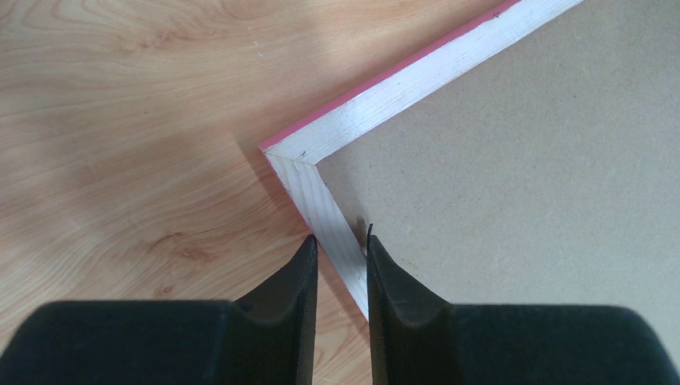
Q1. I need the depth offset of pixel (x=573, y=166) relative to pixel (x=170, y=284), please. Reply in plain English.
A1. Subtracting the depth of pixel (x=170, y=284) from that of pixel (x=573, y=166) gives 1.9 inches.

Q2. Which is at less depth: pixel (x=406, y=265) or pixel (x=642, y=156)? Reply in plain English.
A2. The nearer to the camera, of pixel (x=406, y=265) and pixel (x=642, y=156), is pixel (x=406, y=265).

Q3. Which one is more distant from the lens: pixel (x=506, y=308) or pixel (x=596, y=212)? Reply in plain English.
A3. Between pixel (x=506, y=308) and pixel (x=596, y=212), the object deeper in the scene is pixel (x=596, y=212).

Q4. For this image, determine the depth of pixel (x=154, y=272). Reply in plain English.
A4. The distance from the camera to pixel (x=154, y=272) is 5.4 inches.

